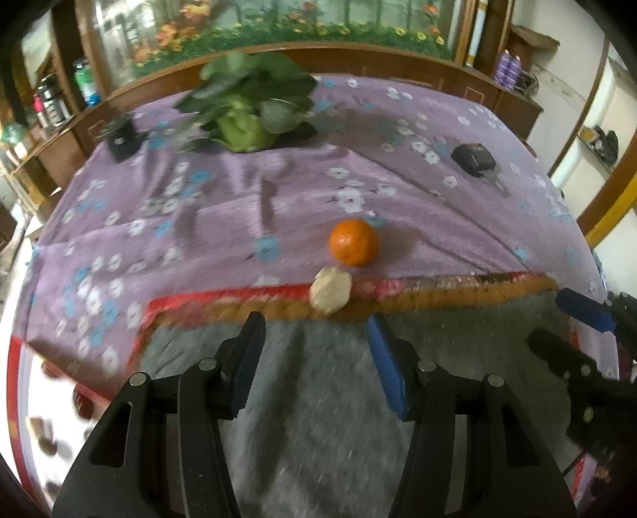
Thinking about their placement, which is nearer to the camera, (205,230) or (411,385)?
(411,385)

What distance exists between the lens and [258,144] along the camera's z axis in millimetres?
235

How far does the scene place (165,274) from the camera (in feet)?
0.557

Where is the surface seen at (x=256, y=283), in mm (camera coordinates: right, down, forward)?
(-40, 16, 163)

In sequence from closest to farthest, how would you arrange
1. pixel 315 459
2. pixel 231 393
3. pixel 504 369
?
1. pixel 231 393
2. pixel 315 459
3. pixel 504 369

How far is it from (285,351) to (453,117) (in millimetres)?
446

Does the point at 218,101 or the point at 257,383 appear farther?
the point at 218,101

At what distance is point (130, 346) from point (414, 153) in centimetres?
34.9

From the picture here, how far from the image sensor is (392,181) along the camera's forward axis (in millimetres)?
205

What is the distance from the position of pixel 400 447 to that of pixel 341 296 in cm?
10.5

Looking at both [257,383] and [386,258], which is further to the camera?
[386,258]

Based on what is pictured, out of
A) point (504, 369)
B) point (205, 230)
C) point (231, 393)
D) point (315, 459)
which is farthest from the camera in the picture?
point (205, 230)

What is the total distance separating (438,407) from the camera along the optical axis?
0.055 metres

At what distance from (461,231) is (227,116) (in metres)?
0.253

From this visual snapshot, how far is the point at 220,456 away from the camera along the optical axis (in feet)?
0.142

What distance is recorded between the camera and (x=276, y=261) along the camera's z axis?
173 millimetres

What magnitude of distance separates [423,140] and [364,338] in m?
0.275

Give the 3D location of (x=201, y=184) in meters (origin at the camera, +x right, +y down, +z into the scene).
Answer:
(-0.119, -0.079, 0.227)

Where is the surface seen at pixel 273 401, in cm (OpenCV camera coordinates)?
(-2.5, 8.2, 12.5)

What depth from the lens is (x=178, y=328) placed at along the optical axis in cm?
14.4

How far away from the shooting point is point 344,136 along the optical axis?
27.1 cm

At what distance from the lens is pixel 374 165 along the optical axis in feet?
0.727

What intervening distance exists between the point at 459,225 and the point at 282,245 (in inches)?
5.90
